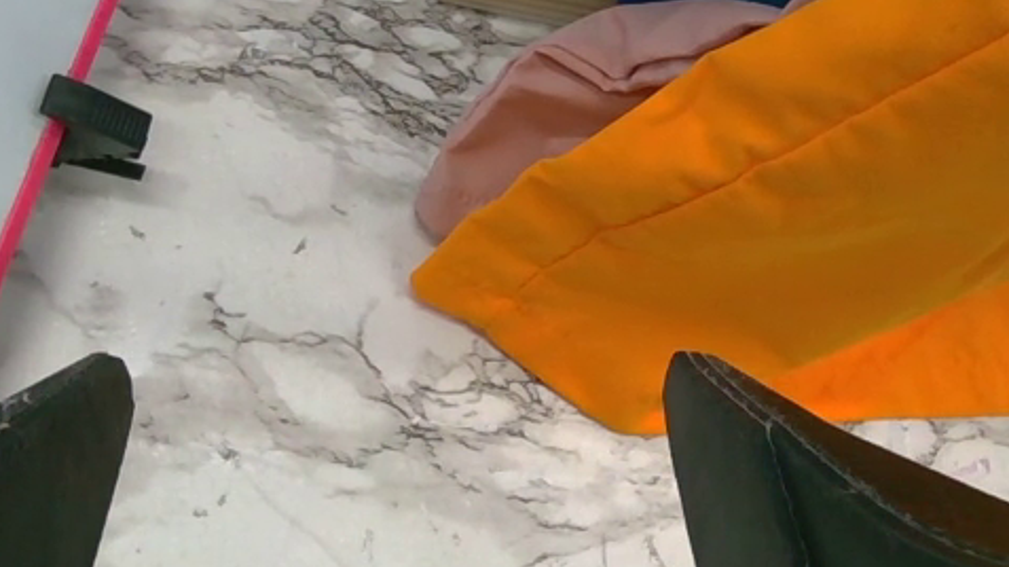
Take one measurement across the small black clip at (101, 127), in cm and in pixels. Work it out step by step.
Physical span ≈ 2.7 cm
Edges: (53, 119), (147, 135)
Span in the image = √((147 - 53)² + (135 - 119)²) = 95 px
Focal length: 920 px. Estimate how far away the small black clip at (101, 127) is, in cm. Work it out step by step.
Distance = focal length × physical span / span in the image = 920 × 2.7 / 95 = 26.1 cm
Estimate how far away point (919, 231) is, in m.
0.219
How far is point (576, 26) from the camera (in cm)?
29.8
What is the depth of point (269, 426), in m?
0.305
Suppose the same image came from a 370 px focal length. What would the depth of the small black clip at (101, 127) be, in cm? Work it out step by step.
Distance = focal length × physical span / span in the image = 370 × 2.7 / 95 = 10.5 cm
